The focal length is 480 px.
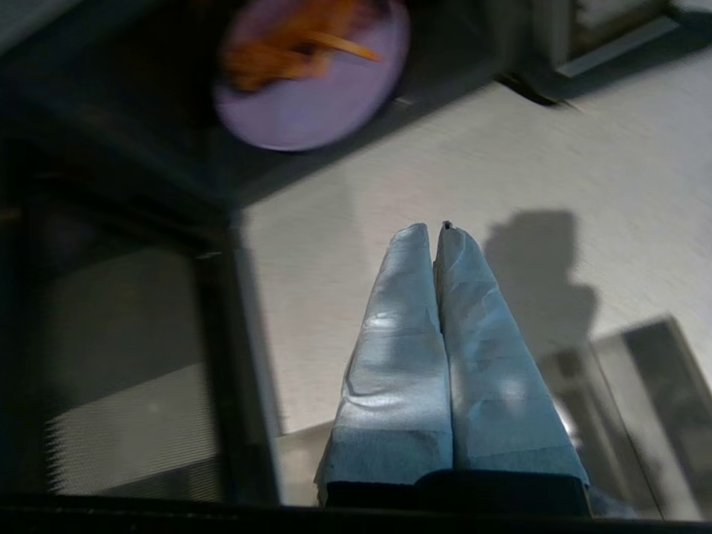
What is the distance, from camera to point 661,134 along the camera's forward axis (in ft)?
1.29

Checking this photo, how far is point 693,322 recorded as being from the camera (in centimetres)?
35.9

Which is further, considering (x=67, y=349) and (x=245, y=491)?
(x=67, y=349)

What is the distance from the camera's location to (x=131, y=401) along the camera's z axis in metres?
0.55

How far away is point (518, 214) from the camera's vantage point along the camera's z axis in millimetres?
426

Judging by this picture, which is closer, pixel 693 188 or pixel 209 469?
pixel 693 188

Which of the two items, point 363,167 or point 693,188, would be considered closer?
point 693,188

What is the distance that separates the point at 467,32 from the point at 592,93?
12.7 cm

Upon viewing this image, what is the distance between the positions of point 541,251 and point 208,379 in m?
0.36

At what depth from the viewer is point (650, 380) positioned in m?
0.36

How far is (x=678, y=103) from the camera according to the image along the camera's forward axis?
0.39 metres

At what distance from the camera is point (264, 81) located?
488mm

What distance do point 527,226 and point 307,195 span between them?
229mm

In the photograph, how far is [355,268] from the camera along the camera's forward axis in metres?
0.47

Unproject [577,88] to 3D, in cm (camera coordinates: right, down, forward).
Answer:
(20.2, -16.3, 42.1)

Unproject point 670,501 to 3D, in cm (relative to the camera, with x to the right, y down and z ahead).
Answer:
(24.0, 18.0, 34.6)

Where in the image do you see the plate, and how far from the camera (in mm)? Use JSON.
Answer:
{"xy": [322, 122], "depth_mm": 457}

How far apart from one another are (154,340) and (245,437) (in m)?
0.16
